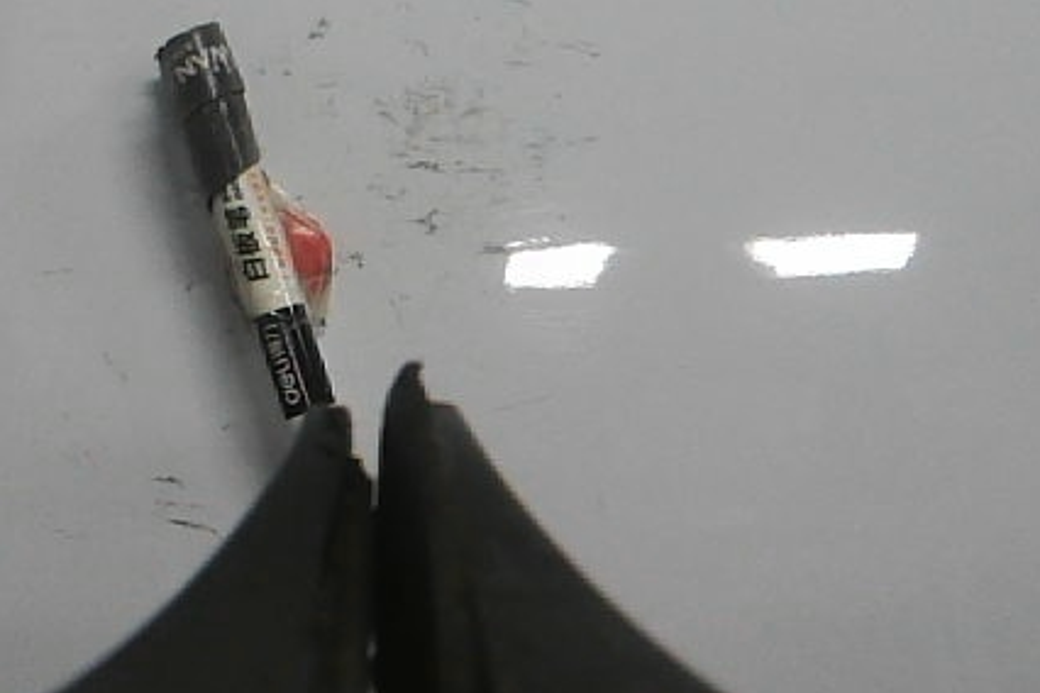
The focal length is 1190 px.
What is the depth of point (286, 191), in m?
0.344
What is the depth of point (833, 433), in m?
0.341
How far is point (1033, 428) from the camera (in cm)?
33.6
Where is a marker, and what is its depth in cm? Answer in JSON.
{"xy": [198, 64], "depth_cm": 31.9}
